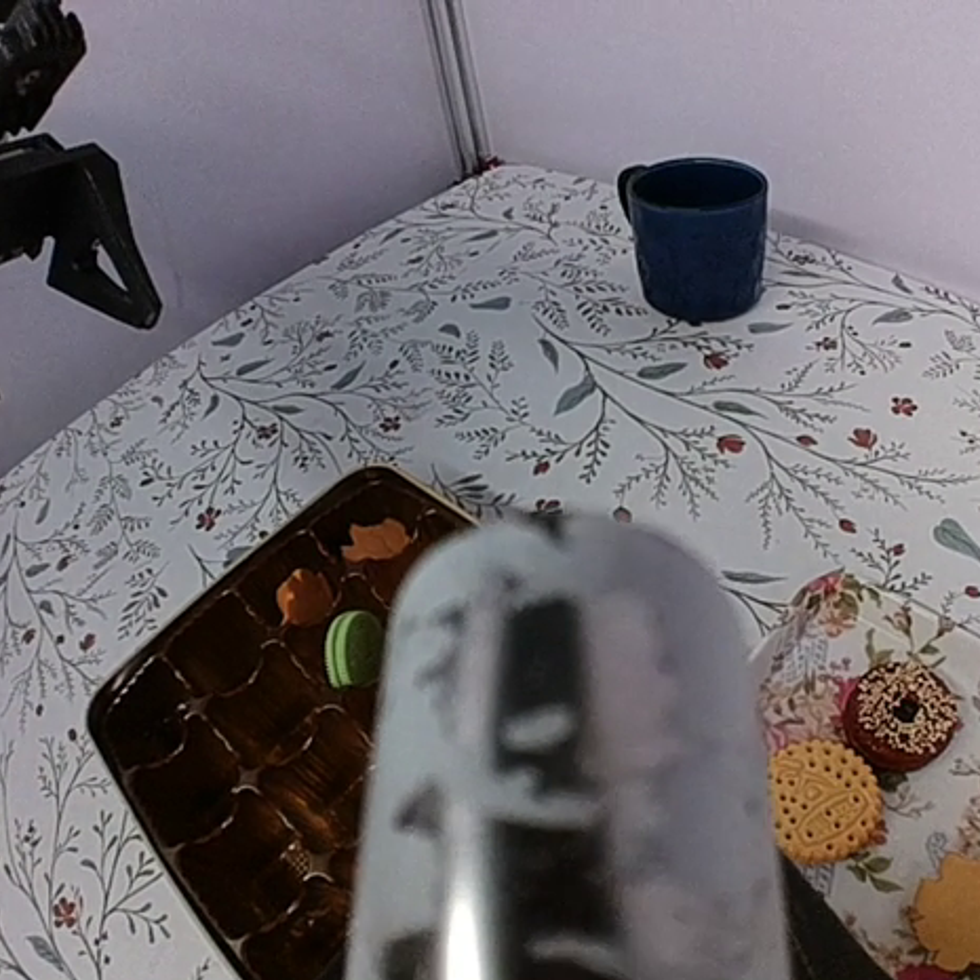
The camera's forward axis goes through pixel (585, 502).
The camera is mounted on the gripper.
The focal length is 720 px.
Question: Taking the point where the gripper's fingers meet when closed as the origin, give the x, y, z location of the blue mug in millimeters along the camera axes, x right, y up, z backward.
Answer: (64, 220, -297)

